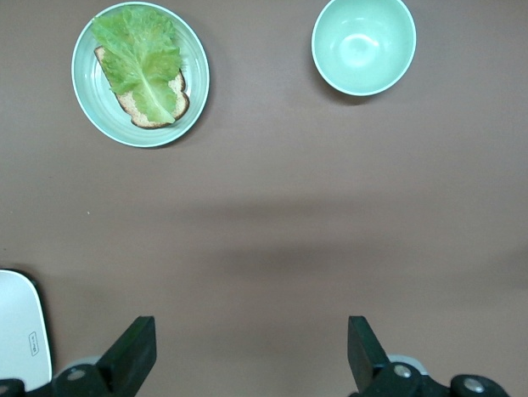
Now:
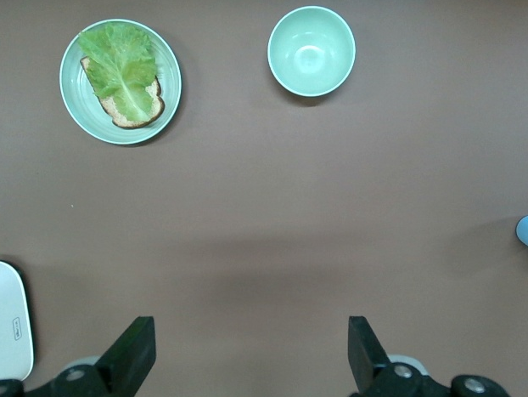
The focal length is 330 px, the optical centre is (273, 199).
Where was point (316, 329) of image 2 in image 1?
hidden
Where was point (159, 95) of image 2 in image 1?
[183, 91]
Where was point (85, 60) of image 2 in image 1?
[99, 50]
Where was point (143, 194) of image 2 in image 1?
[165, 201]
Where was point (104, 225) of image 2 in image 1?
[123, 235]
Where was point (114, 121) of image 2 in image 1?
[133, 120]
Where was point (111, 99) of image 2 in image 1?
[130, 95]
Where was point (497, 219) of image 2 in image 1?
out of view
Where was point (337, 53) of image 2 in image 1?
[392, 44]
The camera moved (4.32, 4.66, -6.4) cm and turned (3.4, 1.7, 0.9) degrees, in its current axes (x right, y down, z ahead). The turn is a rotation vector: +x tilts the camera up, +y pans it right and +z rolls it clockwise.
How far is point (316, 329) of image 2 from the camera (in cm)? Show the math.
Same point in image 1: hidden, so can't triangulate
Estimated depth ≈ 61.1 cm
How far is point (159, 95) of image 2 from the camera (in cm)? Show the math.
Same point in image 1: (183, 91)
Lens distortion: small
Corrected for the turn = (183, 91) rotated by (-3.4, -1.7, -0.9) degrees = (173, 113)
Disparity in y = 113 - 95 = 18 px
Pixels from centre = 113 - 199 = -86 px
Depth = (focal length × move down - pixels from centre × move ahead) / disparity = (330 × 4.66 - (-86) × (-6.4)) / 18 = (1537.8 - 550.4) / 18 = 987.4 / 18 = 54.9 cm
